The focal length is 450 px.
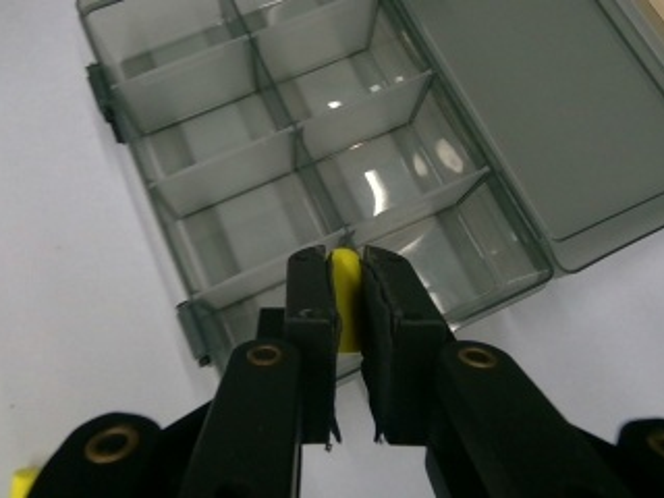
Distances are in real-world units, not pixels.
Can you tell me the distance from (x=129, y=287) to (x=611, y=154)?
0.797 ft

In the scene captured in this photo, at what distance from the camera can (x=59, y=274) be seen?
0.668 feet

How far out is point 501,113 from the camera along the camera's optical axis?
0.236m

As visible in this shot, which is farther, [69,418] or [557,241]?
[557,241]

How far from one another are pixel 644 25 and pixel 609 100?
0.167 ft

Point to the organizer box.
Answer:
[316,177]

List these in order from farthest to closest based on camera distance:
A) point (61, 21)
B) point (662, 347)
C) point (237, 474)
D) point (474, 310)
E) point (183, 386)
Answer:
point (61, 21) → point (662, 347) → point (183, 386) → point (474, 310) → point (237, 474)

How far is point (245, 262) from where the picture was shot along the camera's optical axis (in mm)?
210

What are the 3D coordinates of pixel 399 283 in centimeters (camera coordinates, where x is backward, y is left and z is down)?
(-8.1, -1.2, 0.6)

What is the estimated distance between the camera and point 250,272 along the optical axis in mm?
168

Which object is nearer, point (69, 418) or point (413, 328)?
point (413, 328)

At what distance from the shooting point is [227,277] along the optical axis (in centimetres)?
20.8

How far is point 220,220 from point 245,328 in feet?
0.174

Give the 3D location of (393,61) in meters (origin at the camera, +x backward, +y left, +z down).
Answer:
(-0.241, -0.032, -0.099)

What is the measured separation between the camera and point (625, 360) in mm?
214

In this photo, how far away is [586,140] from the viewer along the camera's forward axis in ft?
0.770

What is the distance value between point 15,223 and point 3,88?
0.253 feet

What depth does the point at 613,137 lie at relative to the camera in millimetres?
236
